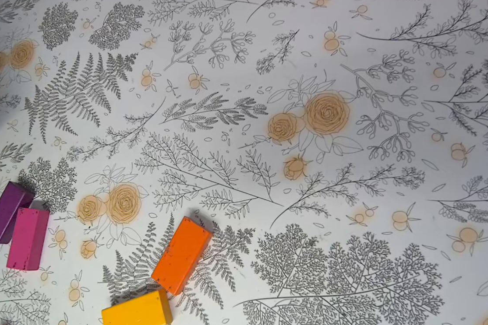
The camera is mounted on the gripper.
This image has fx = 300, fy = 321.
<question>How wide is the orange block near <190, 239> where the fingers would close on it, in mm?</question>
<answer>Around 31 mm across.</answer>
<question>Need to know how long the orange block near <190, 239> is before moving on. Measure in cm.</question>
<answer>Roughly 6.0 cm at its longest.</answer>
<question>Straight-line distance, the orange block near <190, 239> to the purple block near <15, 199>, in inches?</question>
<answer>The distance is about 8.3 in.</answer>
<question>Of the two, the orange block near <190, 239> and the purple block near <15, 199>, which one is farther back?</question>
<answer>I think the purple block.</answer>
